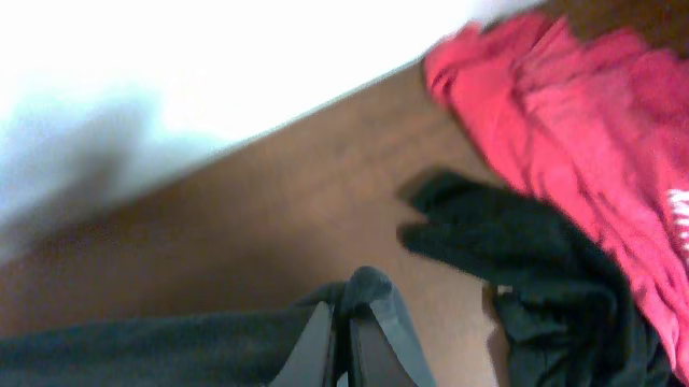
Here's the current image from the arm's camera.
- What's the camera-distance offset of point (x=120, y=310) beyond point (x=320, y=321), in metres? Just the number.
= 0.383
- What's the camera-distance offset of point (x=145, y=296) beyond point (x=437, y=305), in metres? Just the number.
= 0.067
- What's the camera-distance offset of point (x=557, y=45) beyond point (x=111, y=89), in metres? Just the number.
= 0.097
